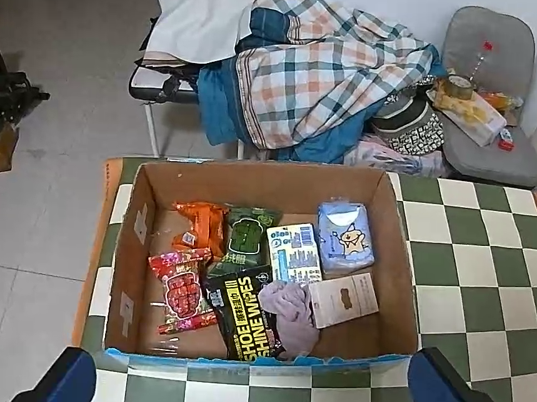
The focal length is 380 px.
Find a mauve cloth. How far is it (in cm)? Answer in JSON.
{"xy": [291, 313], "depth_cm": 42.5}
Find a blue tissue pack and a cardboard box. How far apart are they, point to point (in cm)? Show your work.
Blue tissue pack: pixel (344, 238), depth ≈ 52.1 cm
Cardboard box: pixel (404, 263), depth ≈ 42.5 cm
Gap in the image plane ≈ 5.8 cm
Depth gap = 52.1 - 42.5 = 9.6 cm
Straight-line distance = √(gap in the image plane² + depth gap²) = √(5.8² + 9.6²) = 11.2 cm
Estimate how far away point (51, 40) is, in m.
2.07
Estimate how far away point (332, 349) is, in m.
0.47
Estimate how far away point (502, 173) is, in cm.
103.6
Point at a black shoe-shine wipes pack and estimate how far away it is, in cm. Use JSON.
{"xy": [244, 313], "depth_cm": 45.7}
